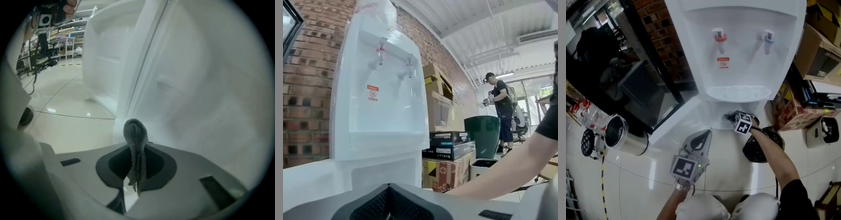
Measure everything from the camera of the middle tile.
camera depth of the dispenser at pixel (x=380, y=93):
27.5 cm
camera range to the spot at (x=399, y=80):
34.9 cm
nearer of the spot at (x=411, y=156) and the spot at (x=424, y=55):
the spot at (x=411, y=156)
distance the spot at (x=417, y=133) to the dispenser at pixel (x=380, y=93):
15.9 cm
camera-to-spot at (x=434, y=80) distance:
67.7 cm
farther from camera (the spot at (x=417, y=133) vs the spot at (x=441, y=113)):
the spot at (x=441, y=113)
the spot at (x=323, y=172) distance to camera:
10.1 cm
